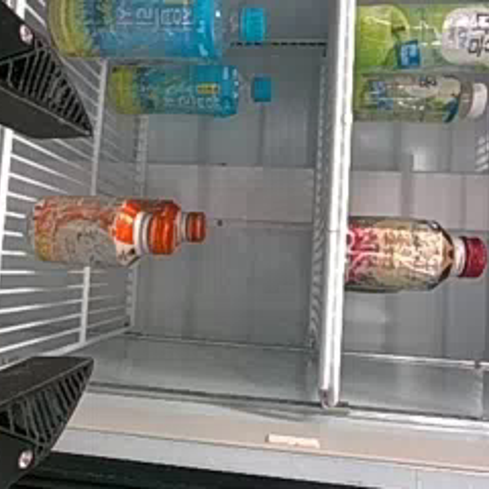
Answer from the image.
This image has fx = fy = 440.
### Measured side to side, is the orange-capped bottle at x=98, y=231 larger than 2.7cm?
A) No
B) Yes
B

